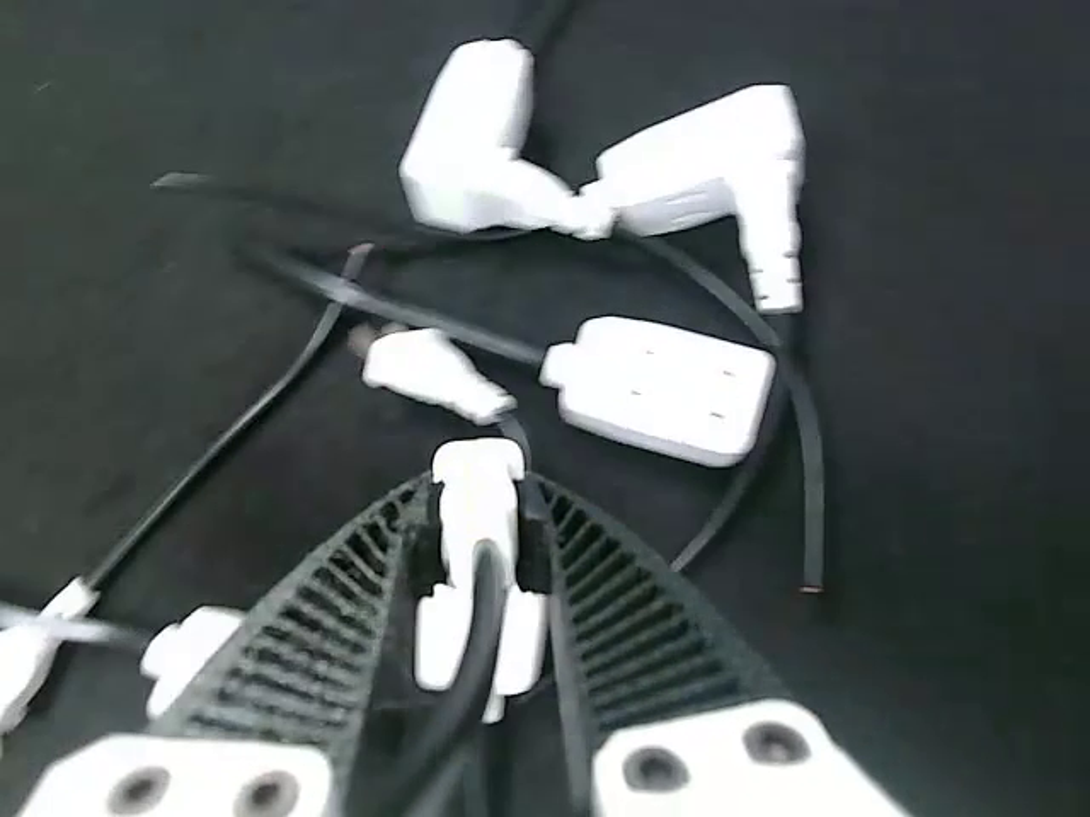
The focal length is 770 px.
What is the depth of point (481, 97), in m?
0.22
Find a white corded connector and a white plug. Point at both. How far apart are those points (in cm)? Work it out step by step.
White corded connector: at (28, 651), depth ≈ 21.6 cm
White plug: at (644, 383), depth ≈ 19.8 cm
Offset in the image plane ≈ 18.5 cm
Depth offset = 21.6 − 19.8 = 1.8 cm
Total distance = √(offset in the image plane² + depth offset²) = √(18.5² + 1.8²) = 18.6 cm
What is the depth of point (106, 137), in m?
0.27
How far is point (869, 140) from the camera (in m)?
0.23
